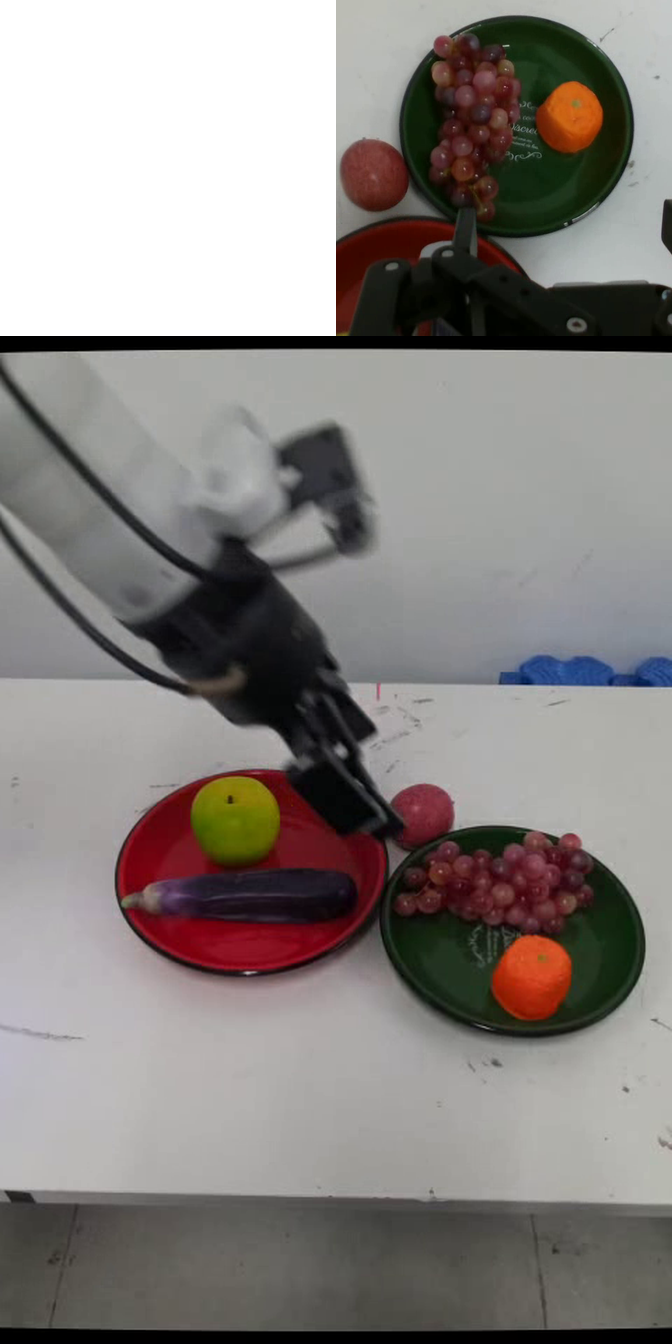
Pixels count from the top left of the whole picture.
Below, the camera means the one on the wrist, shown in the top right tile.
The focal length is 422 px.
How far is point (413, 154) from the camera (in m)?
0.398
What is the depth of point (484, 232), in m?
0.381
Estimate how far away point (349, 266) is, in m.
0.384
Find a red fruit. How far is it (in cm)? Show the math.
Location: (375, 174)
Opposite edges: (375, 139), (375, 211)
Span in the image = 211 - 139 = 72 px
Physical span ~ 6.5 cm
Distance = focal length * physical span / span in the image = 422 * 6.5 / 72 = 38.1 cm
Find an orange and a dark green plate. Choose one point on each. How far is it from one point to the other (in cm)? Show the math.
Orange: pixel (569, 116), depth ~ 38.5 cm
Dark green plate: pixel (569, 190), depth ~ 41.2 cm
Gap in the image plane ~ 6.9 cm
Depth gap = 41.2 - 38.5 = 2.7 cm
Distance = sqrt(gap in the image plane**2 + depth gap**2) = sqrt(6.9**2 + 2.7**2) = 7.4 cm
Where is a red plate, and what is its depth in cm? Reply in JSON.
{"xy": [339, 280], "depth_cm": 38.4}
